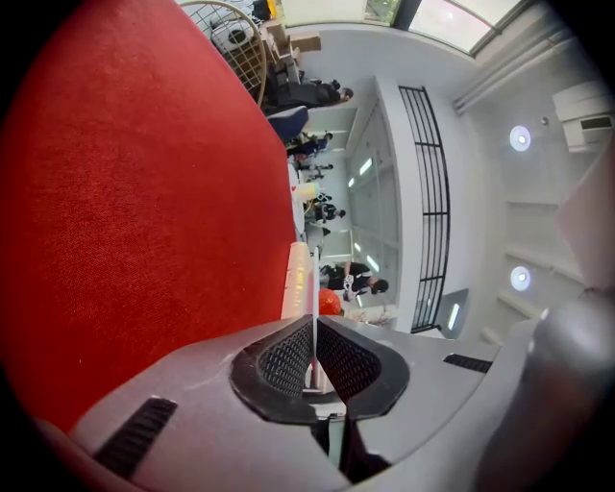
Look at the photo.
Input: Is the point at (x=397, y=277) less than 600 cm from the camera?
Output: Yep
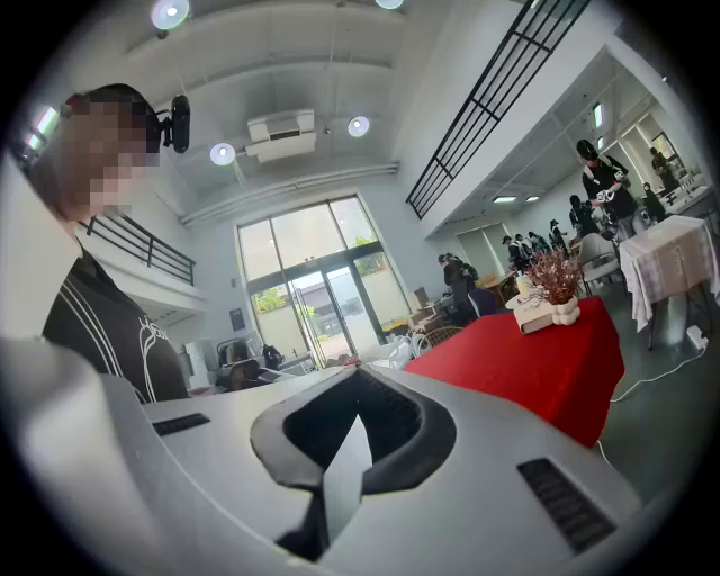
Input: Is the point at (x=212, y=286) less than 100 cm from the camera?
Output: Nope
